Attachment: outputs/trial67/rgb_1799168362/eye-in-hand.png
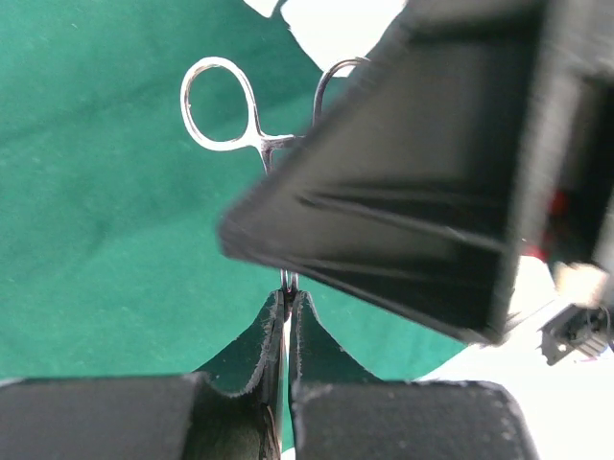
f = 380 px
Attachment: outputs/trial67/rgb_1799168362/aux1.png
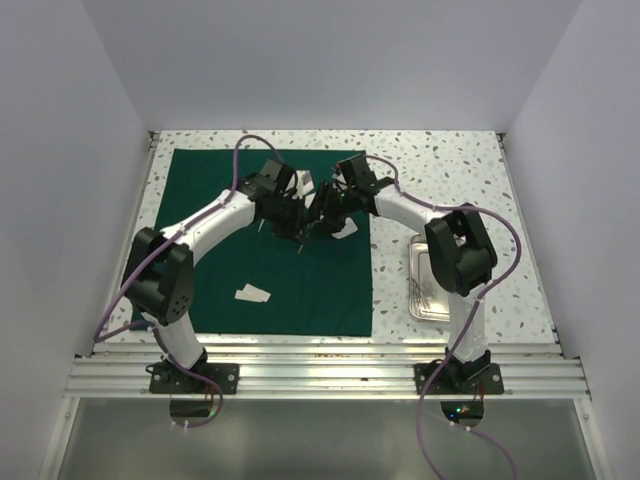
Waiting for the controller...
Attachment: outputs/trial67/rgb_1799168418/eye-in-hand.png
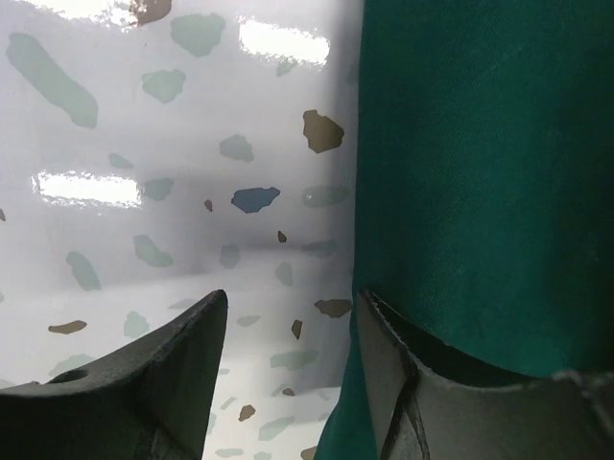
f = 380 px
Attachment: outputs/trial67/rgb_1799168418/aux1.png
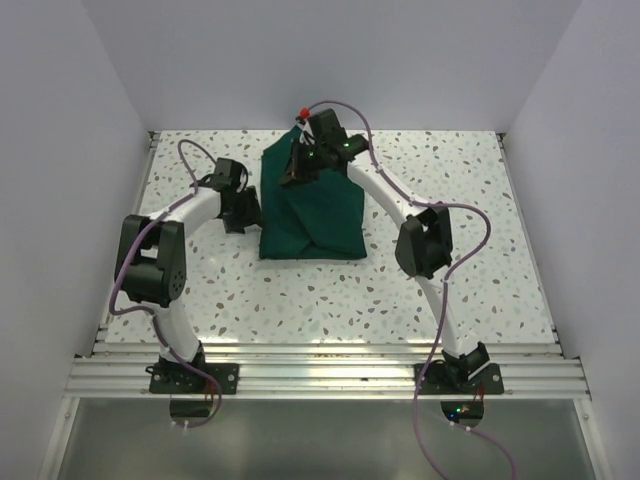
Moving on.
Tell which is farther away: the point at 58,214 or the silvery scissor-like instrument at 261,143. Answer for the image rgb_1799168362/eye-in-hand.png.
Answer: point at 58,214
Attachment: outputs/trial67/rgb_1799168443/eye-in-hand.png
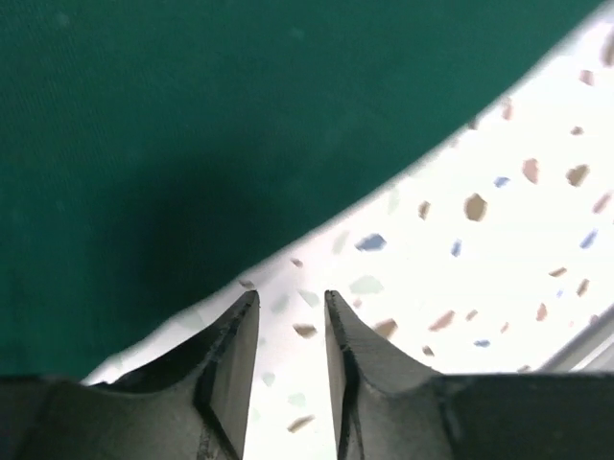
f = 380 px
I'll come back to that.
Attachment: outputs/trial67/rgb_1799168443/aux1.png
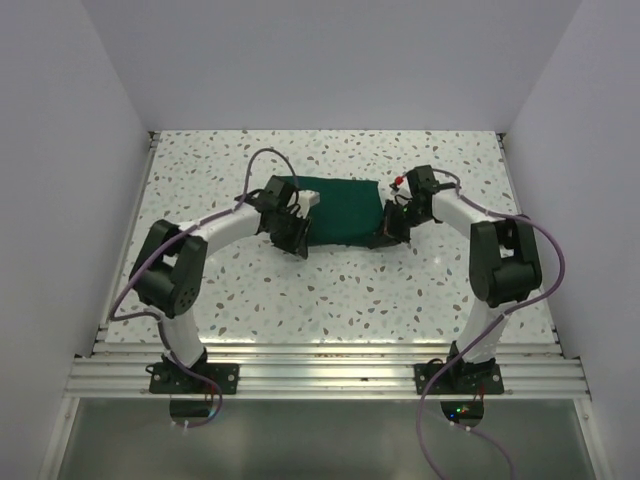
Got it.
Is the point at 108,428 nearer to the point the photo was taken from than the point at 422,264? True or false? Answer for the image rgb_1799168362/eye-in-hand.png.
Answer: True.
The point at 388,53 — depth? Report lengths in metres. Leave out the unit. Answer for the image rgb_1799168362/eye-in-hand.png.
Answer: 0.063
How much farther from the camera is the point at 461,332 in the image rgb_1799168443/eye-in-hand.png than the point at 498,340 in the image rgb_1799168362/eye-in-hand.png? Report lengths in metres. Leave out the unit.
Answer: 0.166
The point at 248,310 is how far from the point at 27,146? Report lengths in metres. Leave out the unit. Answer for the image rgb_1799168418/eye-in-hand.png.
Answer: 0.107
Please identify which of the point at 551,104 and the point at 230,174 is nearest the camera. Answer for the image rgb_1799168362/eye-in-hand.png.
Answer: point at 551,104
